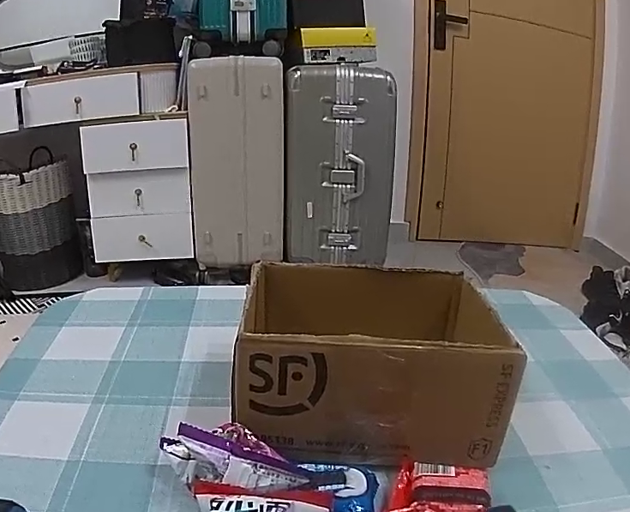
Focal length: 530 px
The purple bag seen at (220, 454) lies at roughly 0.31 meters from the camera.
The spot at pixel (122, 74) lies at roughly 1.53 meters from the camera.
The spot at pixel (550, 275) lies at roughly 2.09 meters from the camera.
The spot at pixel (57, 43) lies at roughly 1.78 meters from the camera.
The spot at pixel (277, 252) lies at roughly 1.80 meters from the camera.
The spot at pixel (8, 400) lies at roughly 0.42 meters from the camera.
